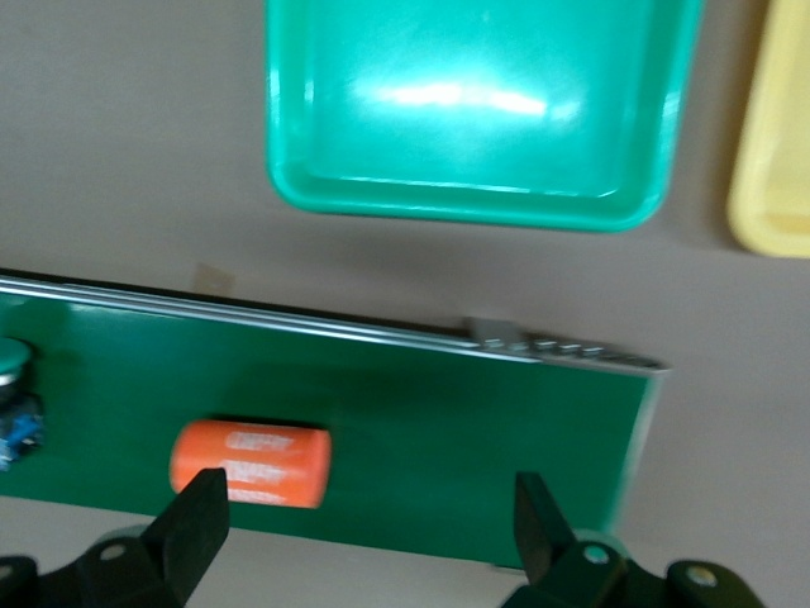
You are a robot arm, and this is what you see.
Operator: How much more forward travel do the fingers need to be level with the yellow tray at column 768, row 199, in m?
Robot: 0.169
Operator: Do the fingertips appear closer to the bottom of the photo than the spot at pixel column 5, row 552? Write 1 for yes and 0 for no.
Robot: 0
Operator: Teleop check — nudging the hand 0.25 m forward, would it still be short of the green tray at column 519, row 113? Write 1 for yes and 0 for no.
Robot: 0
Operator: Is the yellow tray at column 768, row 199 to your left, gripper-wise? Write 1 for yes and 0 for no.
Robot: 0
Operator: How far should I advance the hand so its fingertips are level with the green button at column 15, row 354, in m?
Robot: 0.141
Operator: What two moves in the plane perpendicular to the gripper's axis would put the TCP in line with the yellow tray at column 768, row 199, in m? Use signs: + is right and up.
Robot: [0.252, 0.111]
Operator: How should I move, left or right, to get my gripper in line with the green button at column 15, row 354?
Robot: left
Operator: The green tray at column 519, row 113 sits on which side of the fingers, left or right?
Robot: right
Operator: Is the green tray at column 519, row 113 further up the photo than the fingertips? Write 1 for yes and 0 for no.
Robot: 1
